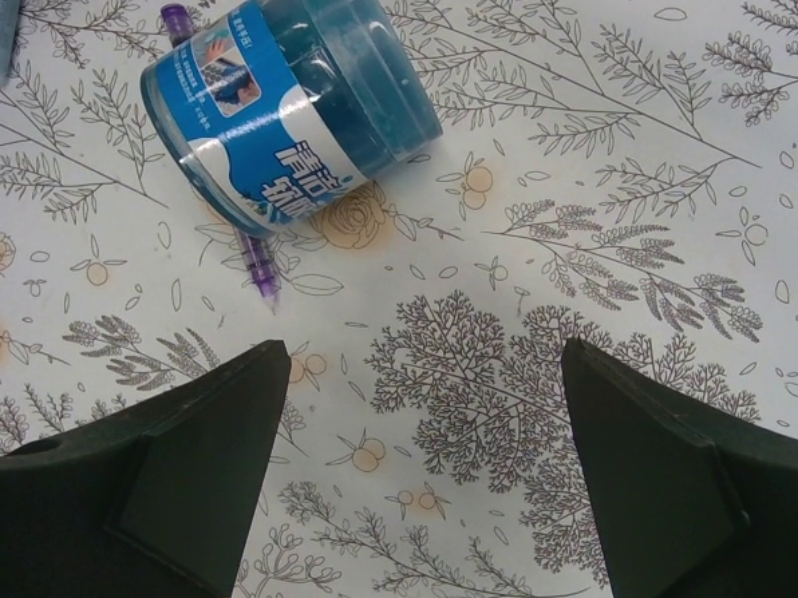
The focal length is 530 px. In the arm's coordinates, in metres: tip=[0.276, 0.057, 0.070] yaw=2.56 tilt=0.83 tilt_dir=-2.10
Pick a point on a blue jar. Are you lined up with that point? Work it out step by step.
Blue jar: pixel (296, 98)
Spot straight below the gripper: (434, 325)
Gap right in the picture ≈ -0.034 m
Gap up in the picture ≈ 0.068 m
Picture right, in the arm's axes = (cos(yaw), sin(yaw)) = (cos(2.56), sin(2.56)) = (-0.836, 0.549)
Picture up, in the arm's axes = (-sin(yaw), cos(yaw)) = (-0.549, -0.836)
Move = gap right × picture right + gap up × picture up = -0.034 × (-0.836, 0.549) + 0.068 × (-0.549, -0.836) = (-0.009, -0.076) m
New position = tip + move = (0.276, 0.057) + (-0.009, -0.076) = (0.267, -0.019) m
Length of the move = √((-0.009)² + (-0.076)²) = 0.077 m
Lined up (within 0.02 m)? 0.077 ≥ 0.02, so no
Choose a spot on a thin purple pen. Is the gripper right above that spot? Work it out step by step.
Thin purple pen: pixel (177, 18)
Spot straight below the gripper: (434, 325)
Gap right in the picture ≈ -0.098 m
Gap up in the picture ≈ 0.116 m
Picture right, in the arm's axes = (cos(yaw), sin(yaw)) = (cos(2.56), sin(2.56)) = (-0.836, 0.549)
Picture up, in the arm's axes = (-sin(yaw), cos(yaw)) = (-0.549, -0.836)
Move = gap right × picture right + gap up × picture up = -0.098 × (-0.836, 0.549) + 0.116 × (-0.549, -0.836) = (0.018, -0.151) m
New position = tip + move = (0.276, 0.057) + (0.018, -0.151) = (0.294, -0.094) m
Length of the move = √(0.018² + (-0.151)²) = 0.152 m
Lined up (within 0.02 m)? 0.152 ≥ 0.02, so no
